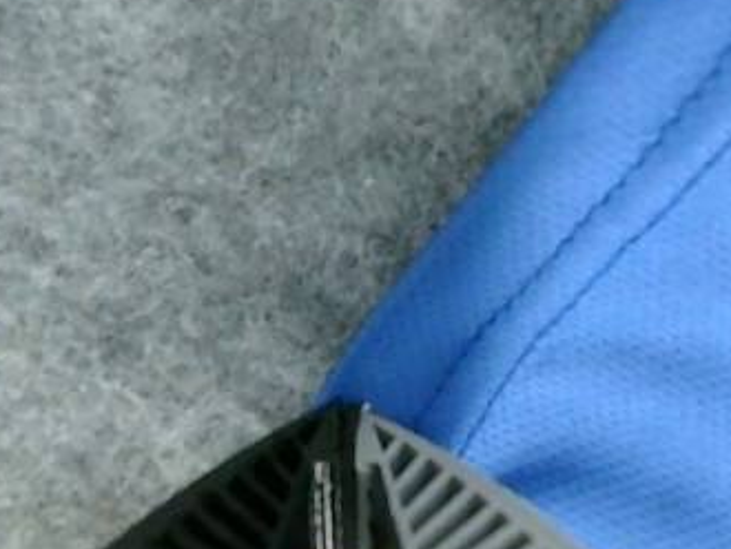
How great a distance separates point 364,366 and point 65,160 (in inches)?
1.78

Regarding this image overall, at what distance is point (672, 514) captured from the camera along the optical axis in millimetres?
133

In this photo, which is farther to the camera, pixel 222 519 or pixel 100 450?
pixel 100 450

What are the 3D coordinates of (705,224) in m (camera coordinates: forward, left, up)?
(0.128, -0.043, 0.006)

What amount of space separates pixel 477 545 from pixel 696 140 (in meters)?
0.059

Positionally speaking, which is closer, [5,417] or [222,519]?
[222,519]

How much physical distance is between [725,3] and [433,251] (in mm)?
46

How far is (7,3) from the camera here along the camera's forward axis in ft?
0.396

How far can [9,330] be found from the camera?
130 millimetres

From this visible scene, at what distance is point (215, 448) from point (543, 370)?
0.146 ft

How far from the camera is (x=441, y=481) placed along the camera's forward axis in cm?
10.6

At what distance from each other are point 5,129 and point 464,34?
0.057 m

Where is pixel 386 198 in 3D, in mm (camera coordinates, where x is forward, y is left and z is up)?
(128, -3, 10)

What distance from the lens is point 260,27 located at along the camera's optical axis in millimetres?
122

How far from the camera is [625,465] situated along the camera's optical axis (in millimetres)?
132

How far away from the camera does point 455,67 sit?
12.4 centimetres

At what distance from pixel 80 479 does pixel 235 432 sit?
0.022 m

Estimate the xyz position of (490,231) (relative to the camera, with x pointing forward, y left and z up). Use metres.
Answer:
(0.126, -0.016, 0.005)

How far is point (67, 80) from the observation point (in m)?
0.123

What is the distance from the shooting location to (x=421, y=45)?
0.123 m
